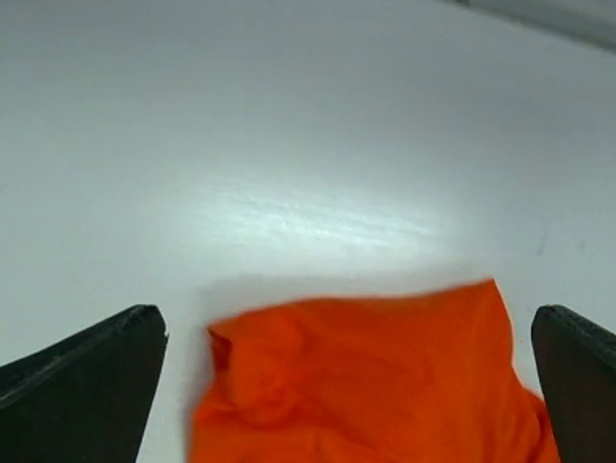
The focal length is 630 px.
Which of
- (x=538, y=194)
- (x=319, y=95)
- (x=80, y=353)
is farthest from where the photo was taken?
(x=538, y=194)

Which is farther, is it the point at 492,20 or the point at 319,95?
the point at 492,20

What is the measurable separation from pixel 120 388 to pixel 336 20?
395 mm

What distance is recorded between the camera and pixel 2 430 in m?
0.09

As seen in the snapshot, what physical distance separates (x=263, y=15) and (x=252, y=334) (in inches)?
8.92

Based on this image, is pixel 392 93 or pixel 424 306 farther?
pixel 392 93

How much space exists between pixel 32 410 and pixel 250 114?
1.188 feet

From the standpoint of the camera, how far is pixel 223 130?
1.428ft

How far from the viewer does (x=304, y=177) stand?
0.45 m

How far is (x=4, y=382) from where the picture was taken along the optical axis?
0.10 m

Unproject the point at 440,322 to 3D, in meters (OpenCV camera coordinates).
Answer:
(0.094, 0.064, 0.432)

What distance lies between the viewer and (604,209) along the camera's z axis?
532 millimetres

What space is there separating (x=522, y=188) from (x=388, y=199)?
0.12m

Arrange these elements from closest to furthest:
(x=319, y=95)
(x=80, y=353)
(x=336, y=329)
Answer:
(x=80, y=353)
(x=336, y=329)
(x=319, y=95)

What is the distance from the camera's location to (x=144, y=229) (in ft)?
1.35

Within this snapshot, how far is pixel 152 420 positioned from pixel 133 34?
249 mm

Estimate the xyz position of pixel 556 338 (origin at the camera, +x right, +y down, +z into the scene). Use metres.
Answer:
(0.054, 0.023, 0.130)

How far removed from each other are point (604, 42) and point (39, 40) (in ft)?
1.52

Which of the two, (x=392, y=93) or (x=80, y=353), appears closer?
(x=80, y=353)

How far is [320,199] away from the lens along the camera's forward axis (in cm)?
45.1

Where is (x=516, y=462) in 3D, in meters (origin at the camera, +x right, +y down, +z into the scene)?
(0.157, 0.174, 0.452)

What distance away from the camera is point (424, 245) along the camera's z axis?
472mm

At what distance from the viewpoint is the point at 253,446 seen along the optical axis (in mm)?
386
